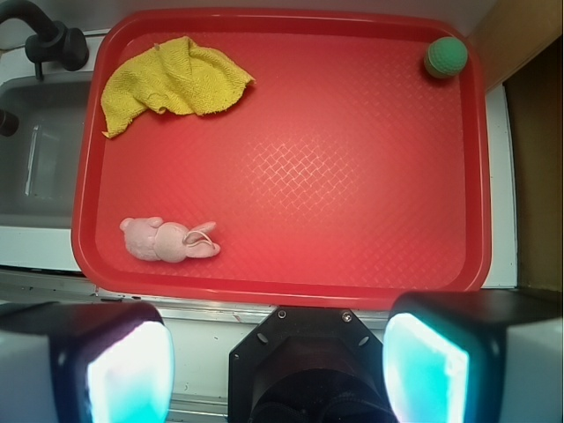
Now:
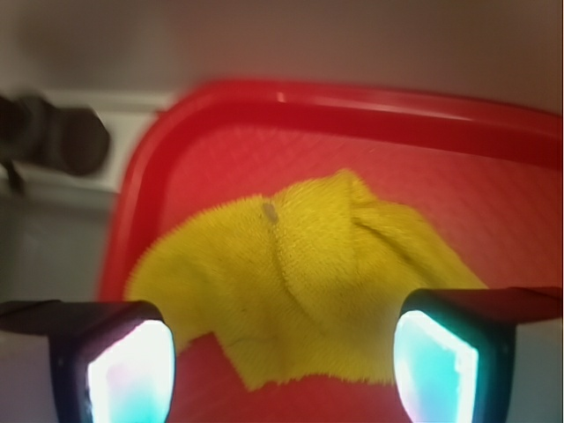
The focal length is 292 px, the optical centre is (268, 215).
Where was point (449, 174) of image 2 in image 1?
[235, 39]
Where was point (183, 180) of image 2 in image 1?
[125, 58]
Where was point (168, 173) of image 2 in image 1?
[118, 55]
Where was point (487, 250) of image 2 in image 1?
[251, 65]
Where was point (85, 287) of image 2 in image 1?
[78, 116]
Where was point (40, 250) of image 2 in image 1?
[52, 105]
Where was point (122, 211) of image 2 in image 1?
[98, 68]
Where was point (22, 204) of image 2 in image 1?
[41, 86]
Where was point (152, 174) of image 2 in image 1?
[110, 54]
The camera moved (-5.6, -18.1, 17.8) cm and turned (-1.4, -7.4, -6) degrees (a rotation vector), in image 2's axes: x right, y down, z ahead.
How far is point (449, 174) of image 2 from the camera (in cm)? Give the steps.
Same point in image 1: (235, 39)
Lens distortion: too large to triangulate
Depth ≈ 12.5 cm
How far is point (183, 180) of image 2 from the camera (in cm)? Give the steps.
Same point in image 1: (125, 58)
Lens distortion: too large to triangulate
Depth ≈ 14.9 cm
